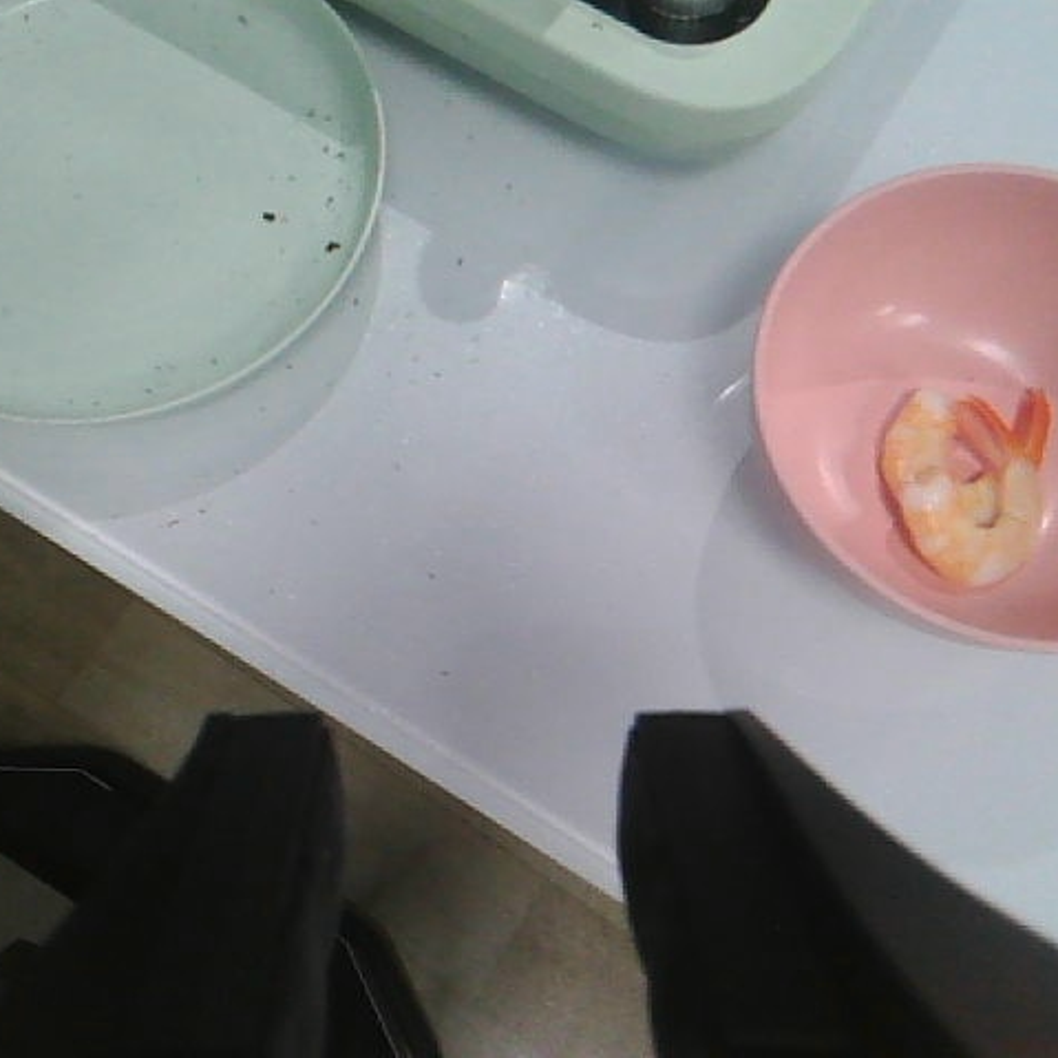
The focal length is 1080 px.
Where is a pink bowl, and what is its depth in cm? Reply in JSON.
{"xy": [999, 283], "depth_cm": 32.6}
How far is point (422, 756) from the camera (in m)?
0.313
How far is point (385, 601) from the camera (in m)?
0.326
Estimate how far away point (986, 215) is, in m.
0.311
